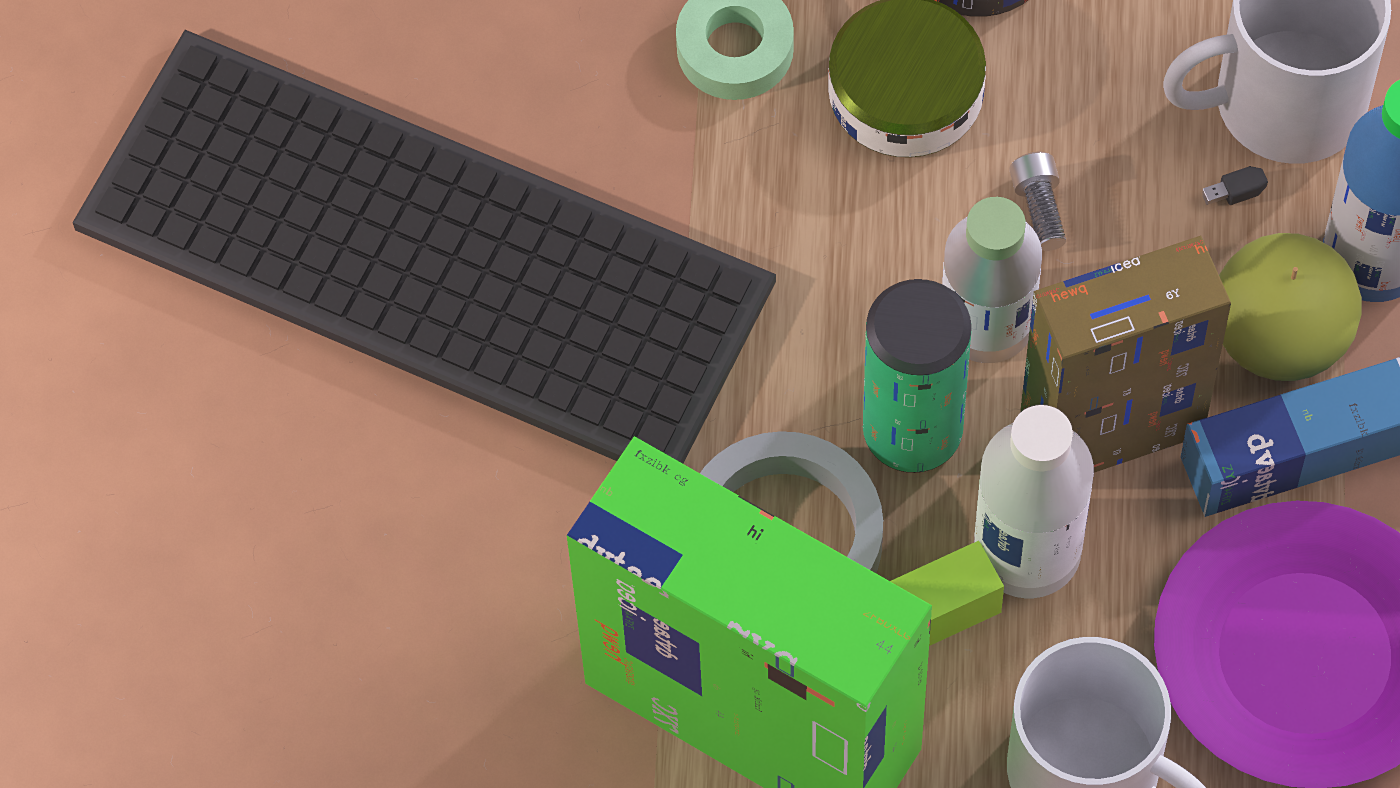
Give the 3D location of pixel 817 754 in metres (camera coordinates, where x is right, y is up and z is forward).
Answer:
(0.058, -0.176, 2.189)

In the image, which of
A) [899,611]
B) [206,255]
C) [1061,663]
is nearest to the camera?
[899,611]

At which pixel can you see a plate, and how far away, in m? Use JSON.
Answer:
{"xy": [1288, 643], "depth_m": 2.309}

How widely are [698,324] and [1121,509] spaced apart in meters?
0.245

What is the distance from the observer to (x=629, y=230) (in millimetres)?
2399

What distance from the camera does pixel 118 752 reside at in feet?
7.554

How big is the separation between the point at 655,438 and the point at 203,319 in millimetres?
257

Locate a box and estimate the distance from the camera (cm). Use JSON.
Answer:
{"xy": [1129, 350], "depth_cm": 221.9}

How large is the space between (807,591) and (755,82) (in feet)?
1.370

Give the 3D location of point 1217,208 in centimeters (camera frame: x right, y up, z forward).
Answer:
(28.0, 10.0, 241.6)

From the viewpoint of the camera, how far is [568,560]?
92.15 inches

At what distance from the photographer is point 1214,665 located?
7.556ft

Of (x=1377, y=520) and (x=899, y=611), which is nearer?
(x=899, y=611)

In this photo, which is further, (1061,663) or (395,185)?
(395,185)

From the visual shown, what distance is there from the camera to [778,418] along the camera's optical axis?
2.371m

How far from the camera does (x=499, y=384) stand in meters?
2.367

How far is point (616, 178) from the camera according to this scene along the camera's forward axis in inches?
95.70

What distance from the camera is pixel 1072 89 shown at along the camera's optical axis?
2447 mm

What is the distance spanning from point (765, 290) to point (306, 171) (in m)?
0.258
